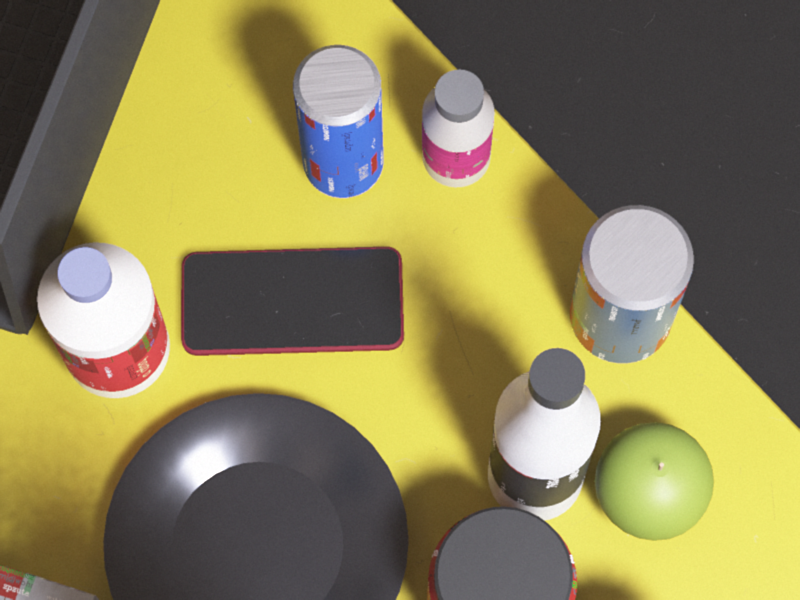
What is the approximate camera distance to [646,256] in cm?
135.0

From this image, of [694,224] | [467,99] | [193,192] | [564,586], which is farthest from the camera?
[694,224]

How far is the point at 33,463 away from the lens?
4.723 feet

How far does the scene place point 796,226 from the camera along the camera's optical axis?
2.360 m

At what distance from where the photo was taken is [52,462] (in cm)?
144.0

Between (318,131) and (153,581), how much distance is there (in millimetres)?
295

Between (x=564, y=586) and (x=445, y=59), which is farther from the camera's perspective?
(x=445, y=59)

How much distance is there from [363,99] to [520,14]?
1.092m

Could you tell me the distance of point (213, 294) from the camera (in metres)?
1.464

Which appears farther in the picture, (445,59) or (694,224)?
(694,224)

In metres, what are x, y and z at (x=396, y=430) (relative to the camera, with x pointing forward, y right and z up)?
(1.445, -0.002, -0.083)

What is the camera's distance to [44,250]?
1412mm

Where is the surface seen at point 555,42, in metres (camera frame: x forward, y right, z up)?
(2.424, 0.165, 0.274)

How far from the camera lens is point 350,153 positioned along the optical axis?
1.414 meters

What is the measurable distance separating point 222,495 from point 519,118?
1046mm

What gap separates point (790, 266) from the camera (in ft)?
7.700

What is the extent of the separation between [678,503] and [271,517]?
0.833 ft
